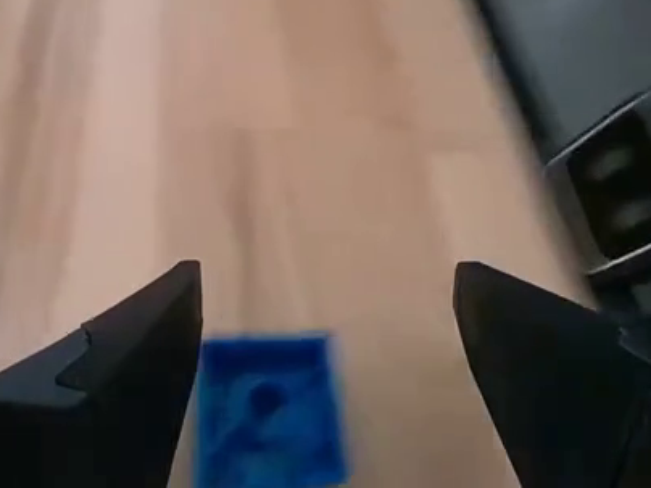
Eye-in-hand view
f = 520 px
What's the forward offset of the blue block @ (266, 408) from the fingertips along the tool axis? 0.4 inches
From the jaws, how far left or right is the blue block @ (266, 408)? 0.5 inches to the left
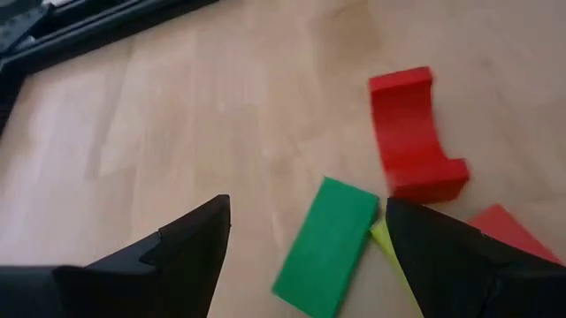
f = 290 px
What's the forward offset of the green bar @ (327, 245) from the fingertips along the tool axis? 0.5 inches
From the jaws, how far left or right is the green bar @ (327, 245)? 0.4 inches to the right
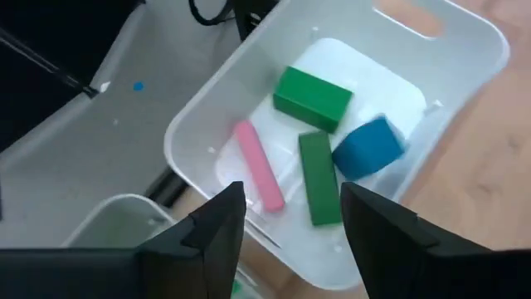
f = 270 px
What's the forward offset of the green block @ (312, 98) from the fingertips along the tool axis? 4.7 inches
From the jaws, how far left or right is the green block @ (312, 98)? 1.0 inches to the right
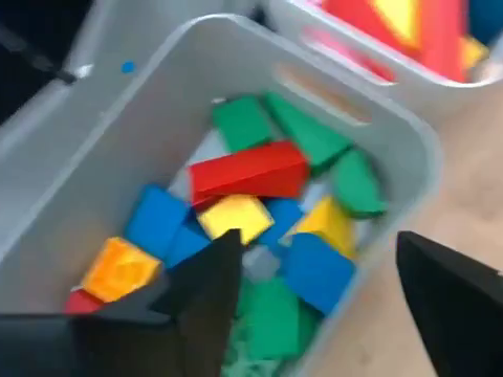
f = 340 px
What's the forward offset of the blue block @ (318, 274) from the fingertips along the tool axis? 1.8 inches
